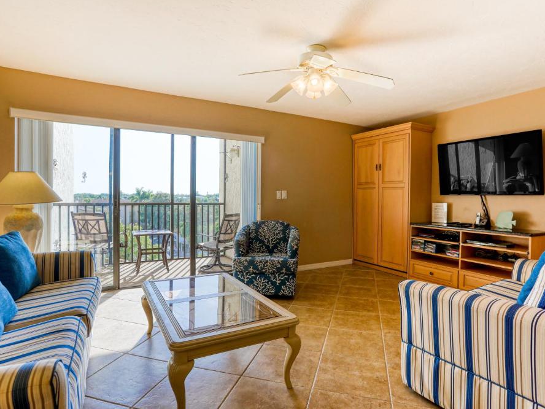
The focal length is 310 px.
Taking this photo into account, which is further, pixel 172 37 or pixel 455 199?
pixel 455 199

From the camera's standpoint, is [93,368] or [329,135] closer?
[93,368]

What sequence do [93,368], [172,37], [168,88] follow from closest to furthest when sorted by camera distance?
[93,368] → [172,37] → [168,88]

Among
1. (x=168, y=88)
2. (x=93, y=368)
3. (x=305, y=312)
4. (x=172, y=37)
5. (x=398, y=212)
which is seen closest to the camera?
(x=93, y=368)

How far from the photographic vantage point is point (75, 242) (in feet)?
11.7

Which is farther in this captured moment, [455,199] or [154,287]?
[455,199]

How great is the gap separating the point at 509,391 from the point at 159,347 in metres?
2.12

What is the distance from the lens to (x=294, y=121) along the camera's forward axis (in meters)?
4.57

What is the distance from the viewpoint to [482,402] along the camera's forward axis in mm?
1424

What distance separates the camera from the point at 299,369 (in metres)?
2.03

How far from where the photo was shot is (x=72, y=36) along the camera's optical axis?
2.42 m

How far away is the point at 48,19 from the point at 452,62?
3.17 meters

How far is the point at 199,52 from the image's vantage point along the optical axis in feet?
8.68

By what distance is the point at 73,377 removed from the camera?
1248mm

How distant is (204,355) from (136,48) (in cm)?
241

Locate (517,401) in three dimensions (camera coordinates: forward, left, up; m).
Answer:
(1.32, -1.05, -0.85)

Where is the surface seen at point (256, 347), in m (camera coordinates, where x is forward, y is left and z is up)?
(2.32, 0.11, -1.07)

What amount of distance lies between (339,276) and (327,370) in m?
2.35

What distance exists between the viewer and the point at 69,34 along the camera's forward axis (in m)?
2.39

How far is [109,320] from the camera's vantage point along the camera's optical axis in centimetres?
279

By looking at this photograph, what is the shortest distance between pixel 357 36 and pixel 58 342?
8.49 feet

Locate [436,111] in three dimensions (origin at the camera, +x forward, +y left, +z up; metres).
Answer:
(4.27, -2.27, 1.28)

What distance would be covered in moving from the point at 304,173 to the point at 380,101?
1430mm
